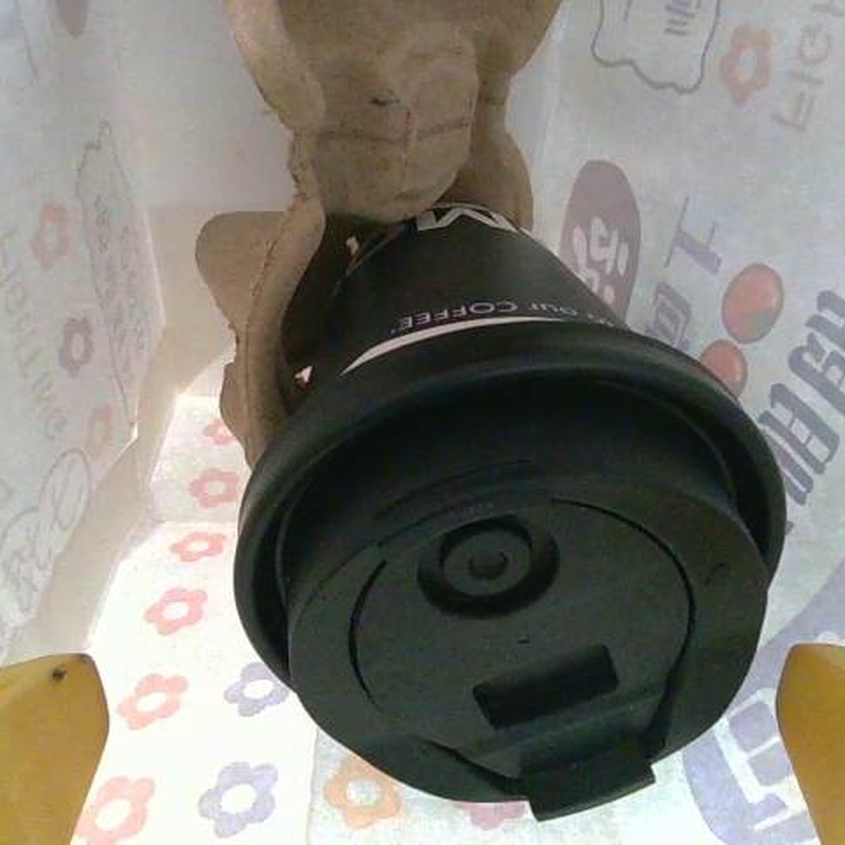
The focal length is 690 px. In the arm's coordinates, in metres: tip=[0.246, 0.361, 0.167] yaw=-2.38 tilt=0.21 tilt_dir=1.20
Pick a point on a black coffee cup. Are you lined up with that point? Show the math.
Black coffee cup: pixel (509, 669)
Where the gripper would land: (453, 638)
Offset right in the picture ≈ 0.009 m
Offset up in the picture ≈ -0.010 m
Picture right, in the arm's axes = (cos(yaw), sin(yaw)) = (cos(-2.38), sin(-2.38)) = (-0.724, -0.690)
Picture up, in the arm's axes = (-sin(yaw), cos(yaw)) = (0.690, -0.724)
Move = offset right × picture right + offset up × picture up = 0.009 × (-0.724, -0.690) + (-0.010) × (0.690, -0.724) = (-0.013, 0.001) m
Goal = tip + move = (0.246, 0.361) + (-0.013, 0.001) = (0.233, 0.362) m
Length of the move = √((-0.013)² + 0.001²) = 0.013 m
Lined up (within 0.02 m)? 0.013 < 0.02, so yes
